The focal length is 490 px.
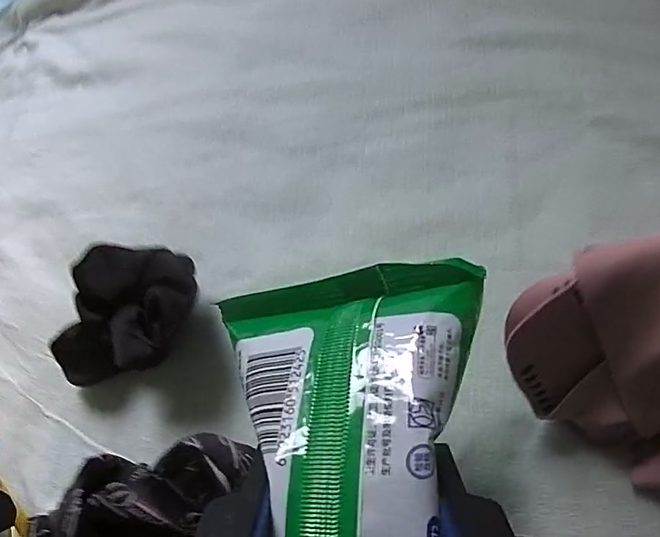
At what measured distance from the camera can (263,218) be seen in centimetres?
19.3

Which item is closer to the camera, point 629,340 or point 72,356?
point 629,340

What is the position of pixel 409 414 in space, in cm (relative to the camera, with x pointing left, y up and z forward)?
(-1.6, -2.9, 9.2)

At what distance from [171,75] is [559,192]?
0.226 meters

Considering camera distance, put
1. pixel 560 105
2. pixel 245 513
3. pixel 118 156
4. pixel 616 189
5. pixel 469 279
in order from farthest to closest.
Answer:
1. pixel 118 156
2. pixel 560 105
3. pixel 616 189
4. pixel 469 279
5. pixel 245 513

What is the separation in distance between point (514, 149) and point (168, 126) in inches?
6.83

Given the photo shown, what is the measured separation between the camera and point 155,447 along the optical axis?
0.529 ft

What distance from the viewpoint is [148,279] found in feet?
0.547

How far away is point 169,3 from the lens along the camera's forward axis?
319 mm

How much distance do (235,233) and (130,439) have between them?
9.2 centimetres

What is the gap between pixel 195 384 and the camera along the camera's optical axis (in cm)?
16.8

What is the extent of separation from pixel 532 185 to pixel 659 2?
158 mm

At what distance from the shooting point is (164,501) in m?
0.115

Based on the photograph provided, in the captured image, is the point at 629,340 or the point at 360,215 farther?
the point at 360,215

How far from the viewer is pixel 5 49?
0.433 metres

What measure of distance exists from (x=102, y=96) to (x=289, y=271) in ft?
0.696

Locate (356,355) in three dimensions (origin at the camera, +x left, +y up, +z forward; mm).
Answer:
(-6, -18, 102)

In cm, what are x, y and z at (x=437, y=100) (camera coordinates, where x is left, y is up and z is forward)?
(-4.4, 7.2, 19.4)

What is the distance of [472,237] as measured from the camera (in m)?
0.161

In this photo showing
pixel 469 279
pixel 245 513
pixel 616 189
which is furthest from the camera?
pixel 616 189

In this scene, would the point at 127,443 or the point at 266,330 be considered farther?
the point at 127,443

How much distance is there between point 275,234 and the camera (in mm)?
187

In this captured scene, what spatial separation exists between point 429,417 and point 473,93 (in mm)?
149
